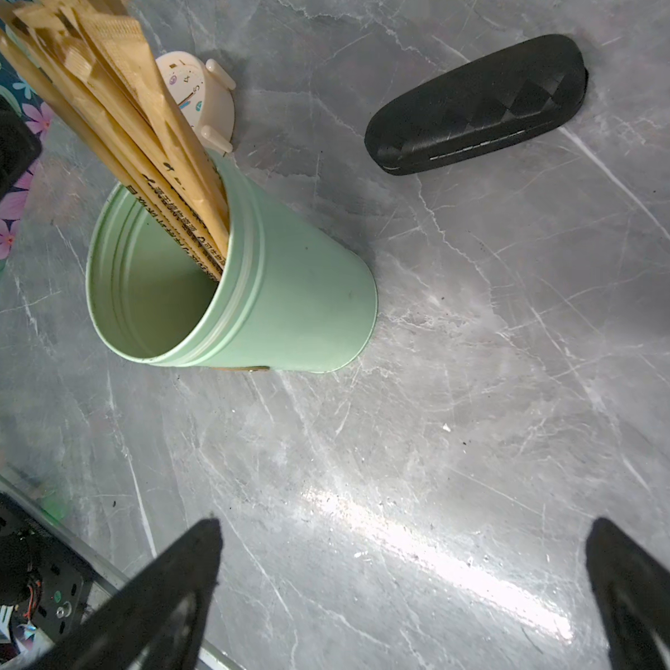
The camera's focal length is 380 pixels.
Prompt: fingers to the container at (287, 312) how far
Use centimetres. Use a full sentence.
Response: Right now, the container at (287, 312) is 14.3 cm from the gripper tips.

